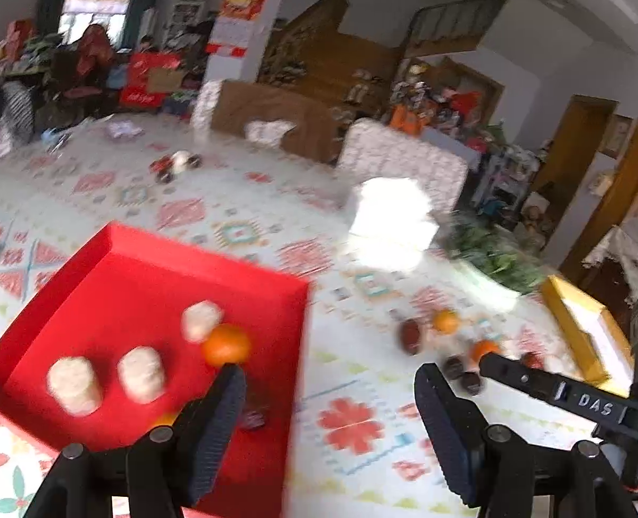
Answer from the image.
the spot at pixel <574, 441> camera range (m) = 0.3
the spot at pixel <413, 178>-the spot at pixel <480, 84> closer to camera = spot at pixel <413, 178>
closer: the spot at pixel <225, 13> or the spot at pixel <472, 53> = spot at pixel <225, 13>
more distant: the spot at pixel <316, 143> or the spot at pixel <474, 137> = spot at pixel <474, 137>
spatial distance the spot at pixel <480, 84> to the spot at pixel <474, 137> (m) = 2.0
